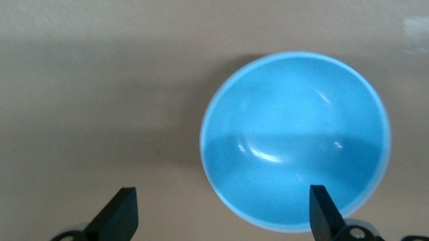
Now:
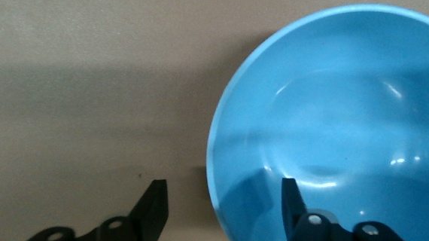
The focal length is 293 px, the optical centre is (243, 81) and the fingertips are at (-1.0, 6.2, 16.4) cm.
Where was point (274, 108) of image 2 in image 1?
[247, 105]
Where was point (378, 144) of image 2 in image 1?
[314, 129]
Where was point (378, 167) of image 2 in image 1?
[314, 145]
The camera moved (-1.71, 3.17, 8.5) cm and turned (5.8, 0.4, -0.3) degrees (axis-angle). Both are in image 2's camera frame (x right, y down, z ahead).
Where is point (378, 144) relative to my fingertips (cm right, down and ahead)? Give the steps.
Same point in image 1: (314, 129)
Lens distortion: small
With the camera's turn undone = (314, 129) rotated by (-5.8, -0.4, 0.3) degrees = (313, 160)
Shift in x = 313 - 378 = -65 px
Pixels from centre = 313 - 243 = 70 px
Depth = (focal length * move right - pixels from centre * move ahead) / shift = (293 * (-1.71) - 70 * 8.5) / (-65) = (-501.03 - 595) / (-65) = -1096.03 / (-65) = 16.9 cm
Right of the camera = (x - centre x) * depth / focal length = (378 - 243) * 16.9 / 293 = 7.8 cm
Down from the camera = (y - centre y) * depth / focal length = (144 - 81) * 16.9 / 293 = 3.6 cm
Offset = (right, down, depth) - fingertips = (7.8, 3.6, 16.9) - (-1.0, 6.2, 16.4) = (8.8, -2.6, 0.5) cm
If I closed now, would that point be between the fingertips? no
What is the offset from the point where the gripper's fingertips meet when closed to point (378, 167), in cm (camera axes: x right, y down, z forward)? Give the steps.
Same point in image 1: (314, 145)
Lens distortion: small
With the camera's turn undone = (314, 145) rotated by (-5.8, -0.4, 0.3) degrees = (313, 177)
Shift in x = 313 - 378 = -65 px
Pixels from centre = 313 - 243 = 70 px
Depth = (focal length * move right - pixels from centre * move ahead) / shift = (293 * (-1.71) - 70 * 8.5) / (-65) = (-501.03 - 595) / (-65) = -1096.03 / (-65) = 16.9 cm
Right of the camera = (x - centre x) * depth / focal length = (378 - 243) * 16.9 / 293 = 7.8 cm
Down from the camera = (y - centre y) * depth / focal length = (167 - 81) * 16.9 / 293 = 5.0 cm
Offset = (right, down, depth) - fingertips = (7.8, 5.0, 16.9) - (-1.0, 6.2, 16.4) = (8.8, -1.2, 0.5) cm
If I closed now, would that point be between the fingertips? no
